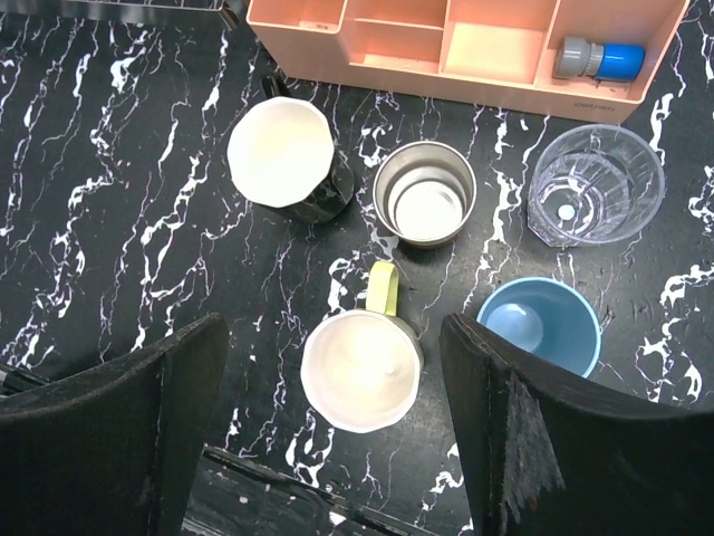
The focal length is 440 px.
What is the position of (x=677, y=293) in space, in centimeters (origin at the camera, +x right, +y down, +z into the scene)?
(26.6, 1.7, 36.1)

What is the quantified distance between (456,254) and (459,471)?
19.3cm

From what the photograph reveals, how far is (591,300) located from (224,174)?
371 millimetres

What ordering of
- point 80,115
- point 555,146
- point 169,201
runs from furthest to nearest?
point 80,115 → point 169,201 → point 555,146

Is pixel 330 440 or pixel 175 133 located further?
pixel 175 133

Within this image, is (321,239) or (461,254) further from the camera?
(321,239)

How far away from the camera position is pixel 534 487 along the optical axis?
7.9 cm

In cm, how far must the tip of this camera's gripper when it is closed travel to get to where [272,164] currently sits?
21.1

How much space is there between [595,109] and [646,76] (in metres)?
0.041

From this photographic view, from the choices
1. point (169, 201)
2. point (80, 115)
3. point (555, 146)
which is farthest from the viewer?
point (80, 115)

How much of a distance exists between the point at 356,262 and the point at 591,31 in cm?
27.8

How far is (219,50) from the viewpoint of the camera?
47.0 centimetres

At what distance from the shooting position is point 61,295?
487 millimetres

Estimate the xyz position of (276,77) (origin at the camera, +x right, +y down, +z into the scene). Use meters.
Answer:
(-0.066, -0.157, 0.352)

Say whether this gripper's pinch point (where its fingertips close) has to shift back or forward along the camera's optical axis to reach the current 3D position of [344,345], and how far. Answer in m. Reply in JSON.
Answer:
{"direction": "forward", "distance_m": 0.172}

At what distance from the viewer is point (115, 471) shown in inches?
3.06

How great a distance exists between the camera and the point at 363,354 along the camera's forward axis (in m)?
0.331

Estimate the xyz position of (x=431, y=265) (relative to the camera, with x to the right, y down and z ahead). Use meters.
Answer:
(0.067, -0.006, 0.405)

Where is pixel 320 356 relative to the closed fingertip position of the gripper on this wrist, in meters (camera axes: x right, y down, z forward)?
(-0.018, 0.043, 0.163)

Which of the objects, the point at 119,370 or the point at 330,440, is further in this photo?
the point at 330,440

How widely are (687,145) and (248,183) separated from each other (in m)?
0.366

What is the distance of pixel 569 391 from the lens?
7.9cm

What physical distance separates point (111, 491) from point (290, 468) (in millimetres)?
373

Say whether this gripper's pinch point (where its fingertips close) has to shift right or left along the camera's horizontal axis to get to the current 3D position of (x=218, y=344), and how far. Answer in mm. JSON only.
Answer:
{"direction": "left", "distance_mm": 36}

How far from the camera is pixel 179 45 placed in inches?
18.95

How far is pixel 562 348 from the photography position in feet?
1.075

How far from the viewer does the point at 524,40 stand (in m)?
0.376
